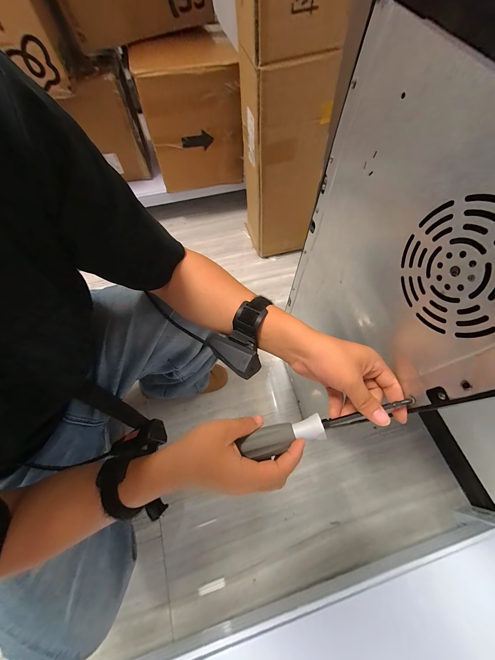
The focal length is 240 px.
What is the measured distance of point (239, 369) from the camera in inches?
11.10

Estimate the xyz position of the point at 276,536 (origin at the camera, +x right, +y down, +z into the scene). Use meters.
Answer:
(0.071, 0.516, 0.603)

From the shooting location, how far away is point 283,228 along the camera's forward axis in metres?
0.945

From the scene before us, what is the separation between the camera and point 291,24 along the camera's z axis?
0.473 metres

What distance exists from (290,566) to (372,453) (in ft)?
1.138

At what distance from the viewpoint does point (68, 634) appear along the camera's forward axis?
0.360 metres

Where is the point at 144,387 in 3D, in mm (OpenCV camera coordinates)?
(-274, 152, 644)

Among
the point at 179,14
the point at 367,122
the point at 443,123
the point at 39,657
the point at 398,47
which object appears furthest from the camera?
the point at 179,14

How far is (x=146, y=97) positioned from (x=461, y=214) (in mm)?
921

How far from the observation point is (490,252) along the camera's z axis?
0.517 ft

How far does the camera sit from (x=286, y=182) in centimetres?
80.8

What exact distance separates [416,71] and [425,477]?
844 millimetres

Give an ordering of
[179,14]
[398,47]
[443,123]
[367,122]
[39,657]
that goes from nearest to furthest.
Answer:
[443,123] < [398,47] < [367,122] < [39,657] < [179,14]

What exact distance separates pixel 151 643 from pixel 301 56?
4.259ft

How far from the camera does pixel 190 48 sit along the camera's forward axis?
2.256ft

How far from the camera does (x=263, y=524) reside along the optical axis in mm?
612

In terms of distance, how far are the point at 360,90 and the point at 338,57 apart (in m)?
0.467

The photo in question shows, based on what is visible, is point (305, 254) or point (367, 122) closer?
point (367, 122)

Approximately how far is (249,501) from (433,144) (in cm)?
77.1

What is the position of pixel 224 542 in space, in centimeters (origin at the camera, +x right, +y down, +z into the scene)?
(-5.8, 52.6, 59.8)

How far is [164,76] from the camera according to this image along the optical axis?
0.693 m

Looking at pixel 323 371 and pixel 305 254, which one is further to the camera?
pixel 305 254

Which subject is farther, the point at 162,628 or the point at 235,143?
the point at 235,143
